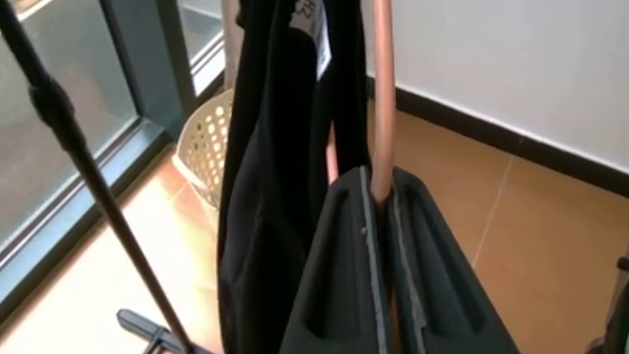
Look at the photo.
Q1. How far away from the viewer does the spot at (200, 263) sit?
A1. approx. 4.3 ft

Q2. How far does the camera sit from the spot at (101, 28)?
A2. approx. 4.2 ft

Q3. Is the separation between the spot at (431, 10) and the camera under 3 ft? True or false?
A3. false

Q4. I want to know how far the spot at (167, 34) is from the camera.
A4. approx. 4.1 ft

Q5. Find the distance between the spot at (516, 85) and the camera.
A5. approx. 4.8 ft

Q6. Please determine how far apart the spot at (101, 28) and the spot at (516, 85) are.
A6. approx. 3.8 ft

